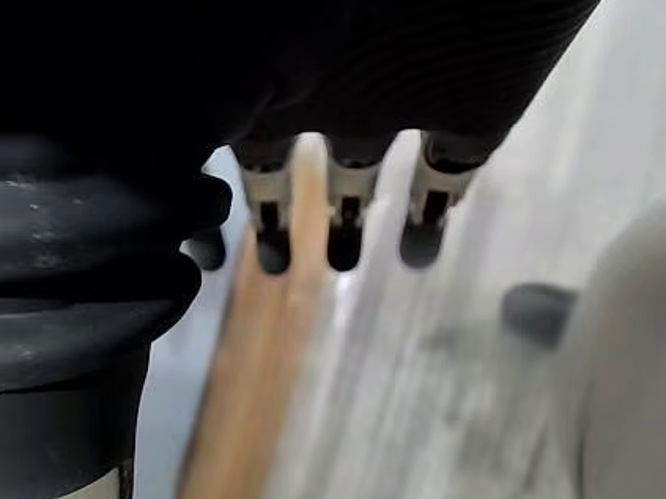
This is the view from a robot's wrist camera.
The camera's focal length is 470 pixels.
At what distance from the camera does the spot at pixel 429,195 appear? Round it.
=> 16 cm
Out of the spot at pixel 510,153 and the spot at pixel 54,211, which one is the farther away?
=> the spot at pixel 510,153
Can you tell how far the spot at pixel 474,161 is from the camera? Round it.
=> 12 cm
